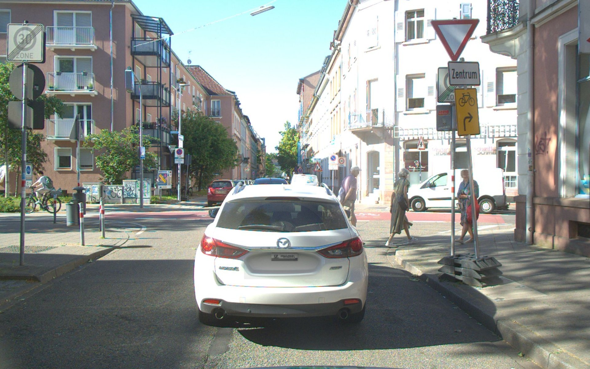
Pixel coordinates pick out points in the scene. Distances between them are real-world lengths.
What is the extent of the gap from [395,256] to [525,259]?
263cm

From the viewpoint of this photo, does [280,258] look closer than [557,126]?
Yes

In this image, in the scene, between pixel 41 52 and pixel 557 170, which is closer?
pixel 41 52

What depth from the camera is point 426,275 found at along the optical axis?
7908mm

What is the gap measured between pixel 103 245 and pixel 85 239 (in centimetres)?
39

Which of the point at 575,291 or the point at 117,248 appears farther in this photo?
the point at 117,248

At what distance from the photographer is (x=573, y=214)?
28.4 ft

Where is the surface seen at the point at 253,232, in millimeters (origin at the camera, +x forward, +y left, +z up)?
(4515, 424, -445)

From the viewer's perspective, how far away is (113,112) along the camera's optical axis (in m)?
31.9

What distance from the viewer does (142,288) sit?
710cm

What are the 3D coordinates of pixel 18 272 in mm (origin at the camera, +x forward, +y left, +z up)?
(7744, 4394, -1347)

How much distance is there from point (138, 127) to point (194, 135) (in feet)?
27.8

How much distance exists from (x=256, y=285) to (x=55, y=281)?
467 centimetres

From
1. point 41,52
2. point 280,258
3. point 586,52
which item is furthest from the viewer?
point 41,52

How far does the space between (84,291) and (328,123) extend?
4411 cm

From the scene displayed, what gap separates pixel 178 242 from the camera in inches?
464

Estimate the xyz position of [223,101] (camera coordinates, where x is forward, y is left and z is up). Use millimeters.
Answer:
(67956, 10436, 10498)

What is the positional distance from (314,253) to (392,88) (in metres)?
25.2

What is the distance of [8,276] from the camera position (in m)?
7.47

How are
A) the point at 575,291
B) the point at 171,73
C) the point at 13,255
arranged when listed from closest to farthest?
the point at 575,291 → the point at 13,255 → the point at 171,73

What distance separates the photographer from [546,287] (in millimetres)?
6329

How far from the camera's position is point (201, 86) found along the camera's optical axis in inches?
2368

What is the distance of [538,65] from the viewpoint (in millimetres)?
9781
